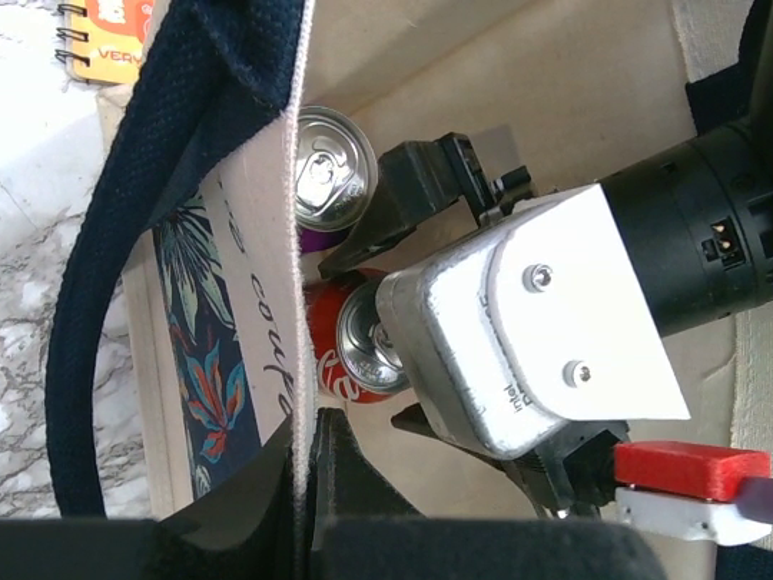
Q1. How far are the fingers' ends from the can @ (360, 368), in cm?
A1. 10.6

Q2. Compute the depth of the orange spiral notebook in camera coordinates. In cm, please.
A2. 29.8

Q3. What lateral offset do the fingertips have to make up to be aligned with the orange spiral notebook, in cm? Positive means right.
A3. -11.8

